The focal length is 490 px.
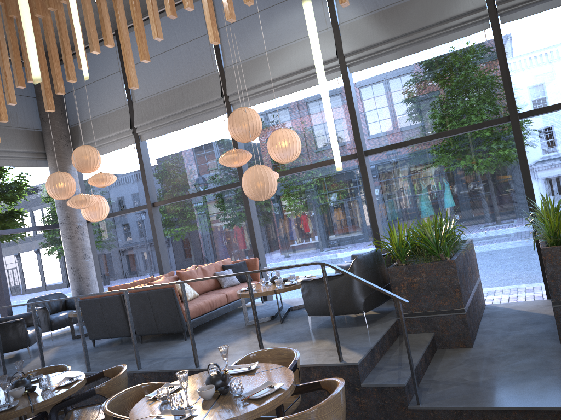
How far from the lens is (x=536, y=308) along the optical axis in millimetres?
5853

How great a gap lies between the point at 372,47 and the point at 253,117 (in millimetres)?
2057

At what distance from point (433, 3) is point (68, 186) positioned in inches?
246

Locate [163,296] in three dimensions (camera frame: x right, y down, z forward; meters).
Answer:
(-1.47, 1.08, 6.10)

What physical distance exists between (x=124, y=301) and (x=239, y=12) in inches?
192

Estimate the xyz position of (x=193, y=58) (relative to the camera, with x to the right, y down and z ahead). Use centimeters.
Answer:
(-149, -262, 836)

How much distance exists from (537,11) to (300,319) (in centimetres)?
483

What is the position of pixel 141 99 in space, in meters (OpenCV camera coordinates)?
(-2.55, -2.04, 8.93)

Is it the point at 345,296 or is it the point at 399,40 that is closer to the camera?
the point at 345,296

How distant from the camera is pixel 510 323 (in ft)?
17.8

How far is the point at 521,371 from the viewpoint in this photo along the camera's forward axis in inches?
160

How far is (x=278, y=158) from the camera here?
6525mm

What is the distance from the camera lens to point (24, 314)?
7682 mm

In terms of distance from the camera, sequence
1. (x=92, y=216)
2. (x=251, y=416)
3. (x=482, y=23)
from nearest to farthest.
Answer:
(x=251, y=416) < (x=482, y=23) < (x=92, y=216)

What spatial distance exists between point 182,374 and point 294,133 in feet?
13.7

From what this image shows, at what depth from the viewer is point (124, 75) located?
357 inches

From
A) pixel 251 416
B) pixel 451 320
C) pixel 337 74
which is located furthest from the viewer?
pixel 337 74

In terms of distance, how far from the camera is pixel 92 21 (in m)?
5.69

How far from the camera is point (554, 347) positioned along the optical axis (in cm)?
445

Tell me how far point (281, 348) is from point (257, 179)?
2.70 metres

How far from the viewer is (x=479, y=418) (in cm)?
356

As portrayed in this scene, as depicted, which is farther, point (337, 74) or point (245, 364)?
point (337, 74)

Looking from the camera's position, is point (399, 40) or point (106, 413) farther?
point (399, 40)
